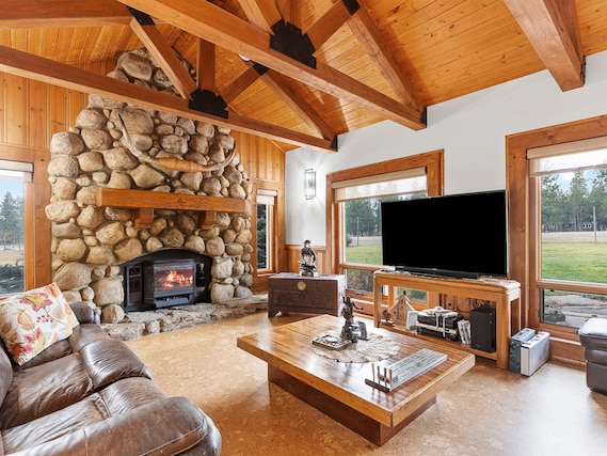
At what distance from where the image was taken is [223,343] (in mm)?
3488

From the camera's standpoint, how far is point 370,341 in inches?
93.7

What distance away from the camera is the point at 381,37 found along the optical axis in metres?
3.35

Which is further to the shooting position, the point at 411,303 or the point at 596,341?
the point at 411,303

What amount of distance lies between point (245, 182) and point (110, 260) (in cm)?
217

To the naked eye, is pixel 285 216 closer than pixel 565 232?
No

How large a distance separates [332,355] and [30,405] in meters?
1.54

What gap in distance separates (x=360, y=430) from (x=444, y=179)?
280cm

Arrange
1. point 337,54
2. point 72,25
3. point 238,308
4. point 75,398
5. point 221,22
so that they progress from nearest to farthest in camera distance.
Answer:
point 75,398 → point 221,22 → point 72,25 → point 337,54 → point 238,308

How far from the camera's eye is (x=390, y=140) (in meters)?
4.28

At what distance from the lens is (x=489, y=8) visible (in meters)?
2.77

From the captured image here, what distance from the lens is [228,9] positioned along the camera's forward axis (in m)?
3.70

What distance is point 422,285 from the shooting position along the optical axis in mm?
3371

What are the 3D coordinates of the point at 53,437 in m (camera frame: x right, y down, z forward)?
(-0.92, 0.77, 1.25)

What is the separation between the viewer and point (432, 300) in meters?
3.81

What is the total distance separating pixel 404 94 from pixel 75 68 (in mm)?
3136

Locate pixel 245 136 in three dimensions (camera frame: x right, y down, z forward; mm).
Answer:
(-933, -1485, 5433)

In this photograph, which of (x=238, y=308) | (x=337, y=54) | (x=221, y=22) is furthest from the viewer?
(x=238, y=308)

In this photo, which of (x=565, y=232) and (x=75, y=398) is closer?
(x=75, y=398)

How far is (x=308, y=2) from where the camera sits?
10.9 ft

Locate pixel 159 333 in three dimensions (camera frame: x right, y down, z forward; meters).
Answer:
(-1.66, 1.22, 3.87)

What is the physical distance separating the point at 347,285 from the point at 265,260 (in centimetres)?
155

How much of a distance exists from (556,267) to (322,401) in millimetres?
2540
